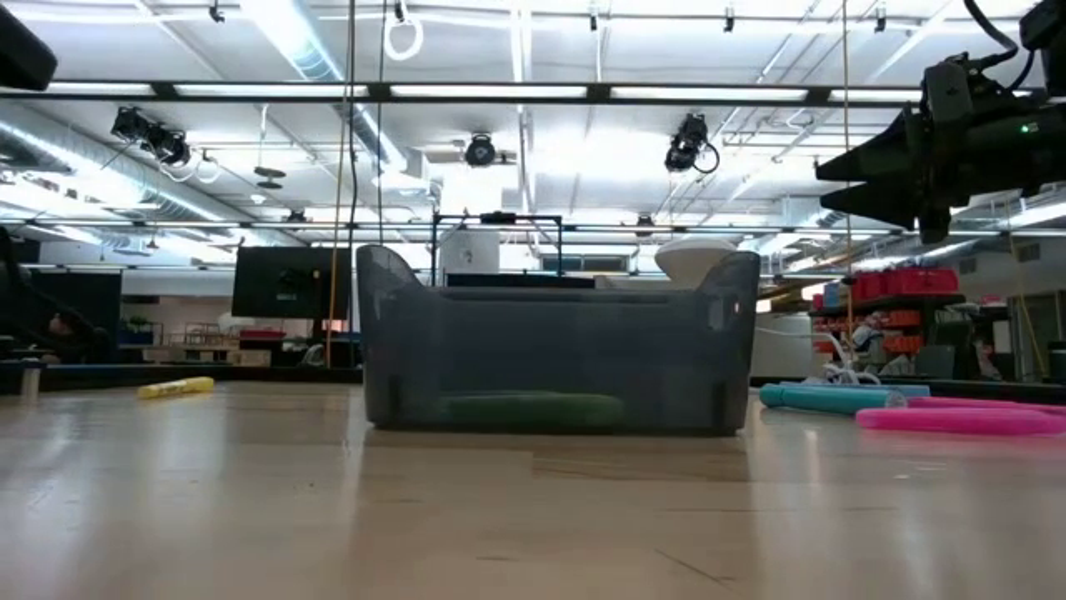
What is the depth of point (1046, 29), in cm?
39.9
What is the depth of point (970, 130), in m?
0.360
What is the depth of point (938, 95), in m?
0.367
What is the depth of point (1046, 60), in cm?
40.2
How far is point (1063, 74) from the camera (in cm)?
39.3
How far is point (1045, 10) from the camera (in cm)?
39.9
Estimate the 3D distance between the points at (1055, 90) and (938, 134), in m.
0.140
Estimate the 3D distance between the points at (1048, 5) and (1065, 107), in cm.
8.0
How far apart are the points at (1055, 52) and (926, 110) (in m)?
0.126
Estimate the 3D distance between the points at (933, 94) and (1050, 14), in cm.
12.8
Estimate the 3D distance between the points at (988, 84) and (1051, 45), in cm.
4.3
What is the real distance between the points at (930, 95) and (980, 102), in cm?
8.0
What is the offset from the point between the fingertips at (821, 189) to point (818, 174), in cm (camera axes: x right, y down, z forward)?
-1.5, -0.8, -2.2
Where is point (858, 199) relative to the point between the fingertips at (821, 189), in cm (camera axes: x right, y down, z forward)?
3.5, 0.8, 0.4
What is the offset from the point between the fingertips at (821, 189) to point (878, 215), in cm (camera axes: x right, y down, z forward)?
4.7, 2.4, -0.5
